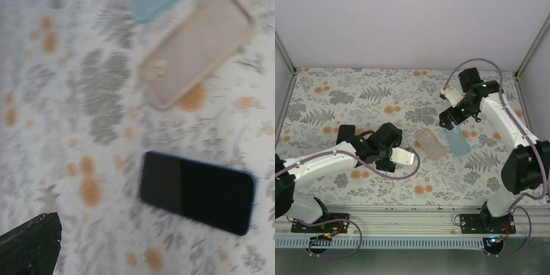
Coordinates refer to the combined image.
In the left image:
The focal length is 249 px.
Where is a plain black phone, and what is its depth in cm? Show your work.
Pixel: (197, 192)
Edges: (140, 180), (253, 205)
Size in pixels = √((253 − 140)² + (205 − 180)²) = 116 px
Actual size ≈ 14.7 cm
Depth = focal length × actual size / size in pixels = 249 × 14.7 / 116 = 31.6 cm
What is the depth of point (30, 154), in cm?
47.0
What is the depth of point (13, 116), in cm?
50.1
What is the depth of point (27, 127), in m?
0.48
